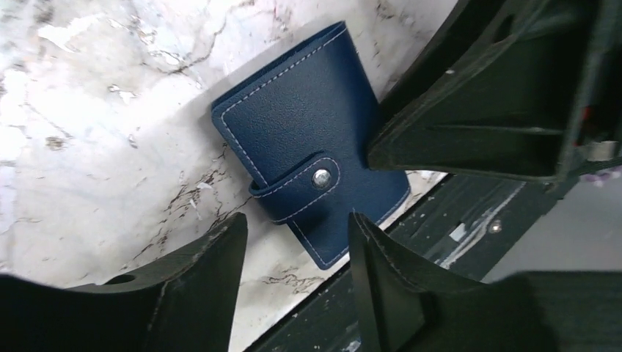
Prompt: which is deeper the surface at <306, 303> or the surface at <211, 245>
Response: the surface at <306, 303>

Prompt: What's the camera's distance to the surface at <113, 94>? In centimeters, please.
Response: 12.3 cm

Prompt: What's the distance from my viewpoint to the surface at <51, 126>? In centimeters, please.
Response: 11.7 cm

